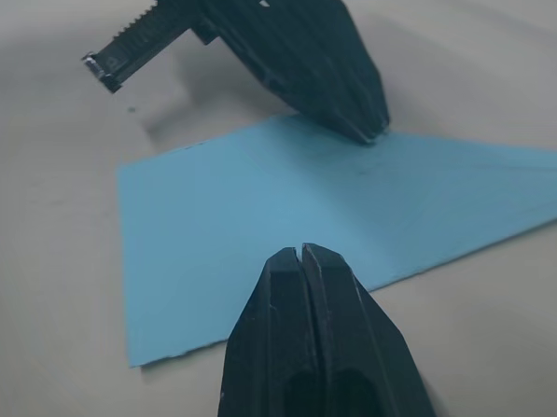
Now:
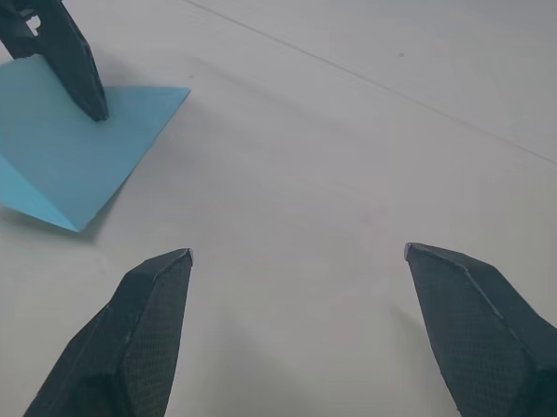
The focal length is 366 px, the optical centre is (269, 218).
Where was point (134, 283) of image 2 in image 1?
on the gripper
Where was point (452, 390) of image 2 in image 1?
on the gripper
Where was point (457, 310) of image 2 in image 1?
on the gripper
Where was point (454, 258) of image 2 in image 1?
on the gripper
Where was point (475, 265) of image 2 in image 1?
on the gripper
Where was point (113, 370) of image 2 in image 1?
on the gripper
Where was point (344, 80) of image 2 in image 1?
out of view
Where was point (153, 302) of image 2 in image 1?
on the gripper
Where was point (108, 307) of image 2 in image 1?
on the gripper
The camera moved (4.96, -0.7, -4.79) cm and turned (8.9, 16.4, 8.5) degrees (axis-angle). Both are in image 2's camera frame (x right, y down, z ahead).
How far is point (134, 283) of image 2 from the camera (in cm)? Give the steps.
Match in image 1: it moves with the camera, so can't triangulate
Estimated depth ≈ 7.3 cm
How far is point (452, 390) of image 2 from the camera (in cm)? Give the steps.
Match in image 1: it moves with the camera, so can't triangulate
Estimated depth ≈ 7.7 cm
